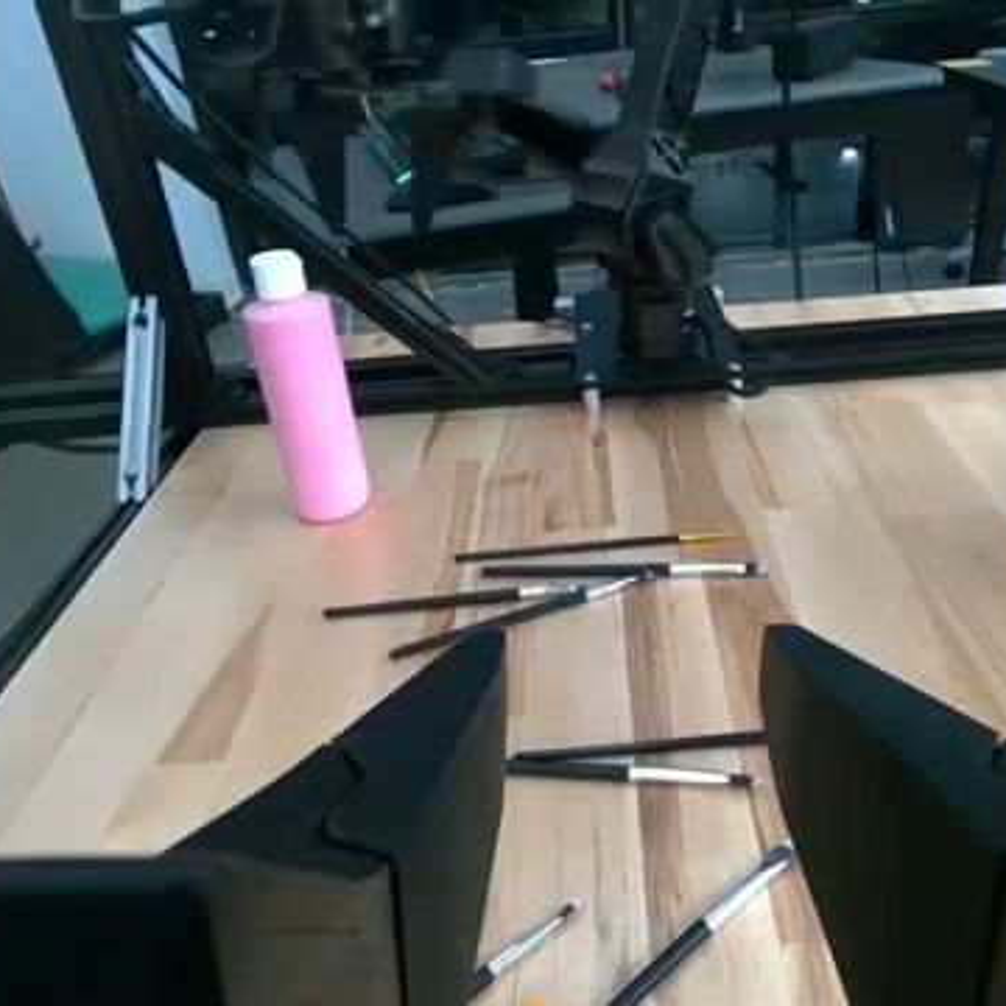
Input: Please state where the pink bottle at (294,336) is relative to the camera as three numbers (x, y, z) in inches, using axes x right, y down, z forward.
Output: -5.9, -3.6, 19.9
